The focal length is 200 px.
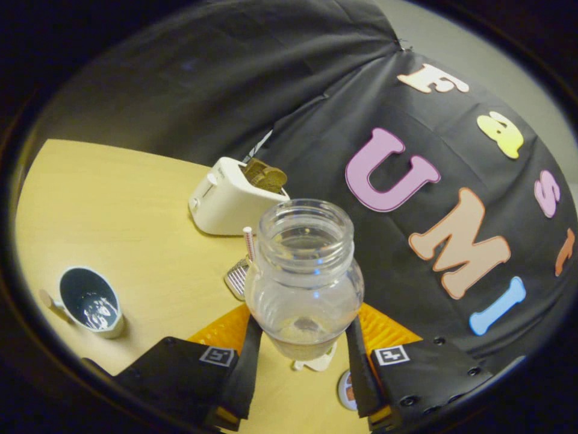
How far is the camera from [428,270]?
0.517m

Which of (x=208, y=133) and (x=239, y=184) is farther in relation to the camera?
(x=208, y=133)

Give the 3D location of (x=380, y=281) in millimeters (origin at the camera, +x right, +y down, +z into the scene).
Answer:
(319, 261, 605)

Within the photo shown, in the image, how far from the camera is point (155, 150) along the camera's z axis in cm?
64.7

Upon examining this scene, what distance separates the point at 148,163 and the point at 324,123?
0.734 metres

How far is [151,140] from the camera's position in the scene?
0.597 meters

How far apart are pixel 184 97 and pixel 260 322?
80.6 centimetres

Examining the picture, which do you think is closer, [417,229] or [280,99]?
[417,229]

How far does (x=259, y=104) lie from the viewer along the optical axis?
2.429 feet

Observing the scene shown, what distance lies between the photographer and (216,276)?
14.26 inches

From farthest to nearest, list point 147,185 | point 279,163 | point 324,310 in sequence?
point 279,163
point 147,185
point 324,310

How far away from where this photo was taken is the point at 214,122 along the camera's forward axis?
71.2 cm

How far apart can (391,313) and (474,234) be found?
1.436 ft

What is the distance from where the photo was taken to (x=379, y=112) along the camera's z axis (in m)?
0.654

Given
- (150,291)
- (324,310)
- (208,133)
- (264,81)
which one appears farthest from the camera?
(208,133)

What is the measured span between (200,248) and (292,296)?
369 mm

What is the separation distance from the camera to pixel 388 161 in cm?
63.6

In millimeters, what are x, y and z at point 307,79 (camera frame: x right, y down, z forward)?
(63, -738, 706)

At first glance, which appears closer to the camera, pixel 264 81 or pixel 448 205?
pixel 448 205

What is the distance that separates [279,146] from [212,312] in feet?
2.825

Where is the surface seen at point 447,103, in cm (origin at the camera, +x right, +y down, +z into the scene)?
(63.7, -56.4, 48.0)

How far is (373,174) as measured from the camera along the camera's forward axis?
0.665 meters

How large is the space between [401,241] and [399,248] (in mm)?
27
